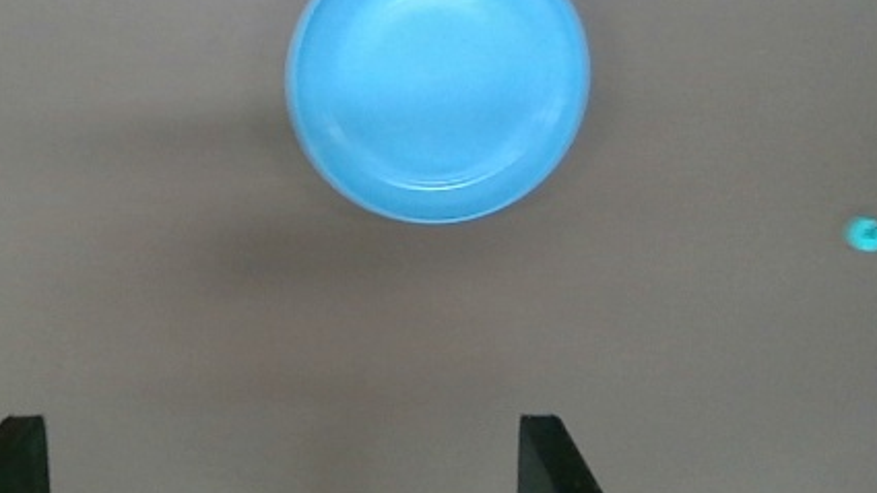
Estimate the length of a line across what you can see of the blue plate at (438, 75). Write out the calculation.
Physical span ~ 19.9 cm
Opposite edges: (287, 76), (589, 76)
Apparent span = 589 - 287 = 302 px
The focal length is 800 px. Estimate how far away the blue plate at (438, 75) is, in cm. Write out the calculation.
Depth = focal length * physical span / apparent span = 800 * 19.9 / 302 = 52.7 cm
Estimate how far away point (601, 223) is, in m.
0.58
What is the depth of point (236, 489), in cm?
63.0
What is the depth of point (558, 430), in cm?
14.1
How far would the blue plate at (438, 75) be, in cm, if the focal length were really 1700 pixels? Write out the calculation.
Depth = focal length * physical span / apparent span = 1700 * 19.9 / 302 = 112.0 cm
